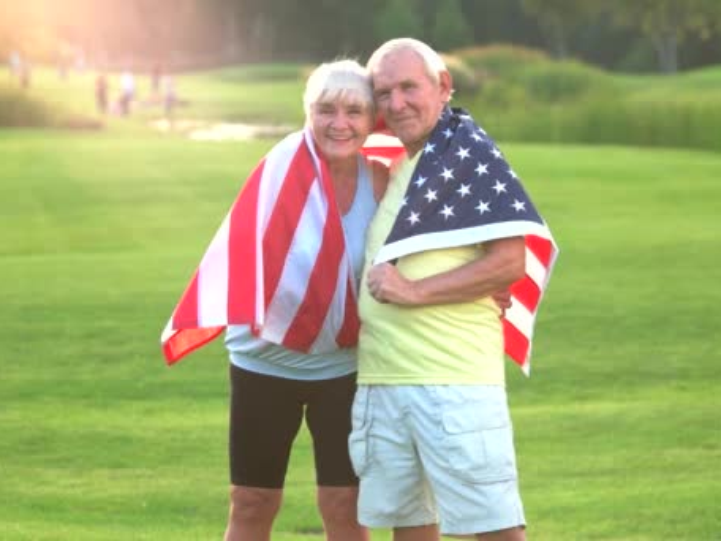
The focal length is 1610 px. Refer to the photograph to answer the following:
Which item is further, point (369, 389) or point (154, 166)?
point (154, 166)

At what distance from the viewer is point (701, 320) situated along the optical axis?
455 inches

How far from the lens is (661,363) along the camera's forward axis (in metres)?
10.3

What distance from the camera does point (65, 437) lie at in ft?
28.0

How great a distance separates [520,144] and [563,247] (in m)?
12.2

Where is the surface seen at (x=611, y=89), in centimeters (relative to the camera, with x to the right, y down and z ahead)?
(647, -467, 4174)

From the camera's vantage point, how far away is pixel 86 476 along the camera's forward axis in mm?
7681

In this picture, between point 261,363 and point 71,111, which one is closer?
point 261,363

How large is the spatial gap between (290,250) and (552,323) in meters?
7.05

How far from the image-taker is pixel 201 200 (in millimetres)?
18892

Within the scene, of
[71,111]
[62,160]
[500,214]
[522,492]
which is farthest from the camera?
[71,111]

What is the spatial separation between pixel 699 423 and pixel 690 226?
769 centimetres

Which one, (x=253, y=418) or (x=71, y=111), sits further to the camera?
(x=71, y=111)

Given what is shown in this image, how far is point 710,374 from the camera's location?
9.97 metres

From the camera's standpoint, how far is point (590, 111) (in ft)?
97.8

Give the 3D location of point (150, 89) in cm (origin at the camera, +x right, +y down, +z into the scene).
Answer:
(-737, -637, 5679)

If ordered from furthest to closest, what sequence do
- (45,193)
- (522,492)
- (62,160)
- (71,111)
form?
(71,111), (62,160), (45,193), (522,492)

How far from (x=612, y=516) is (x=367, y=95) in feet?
9.12

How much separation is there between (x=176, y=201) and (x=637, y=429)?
11.1m

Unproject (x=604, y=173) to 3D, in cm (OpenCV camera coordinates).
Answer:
(311, -124, 2056)

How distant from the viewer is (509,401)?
9.48 meters

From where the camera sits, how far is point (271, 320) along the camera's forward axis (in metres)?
4.62

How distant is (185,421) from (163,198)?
10406mm
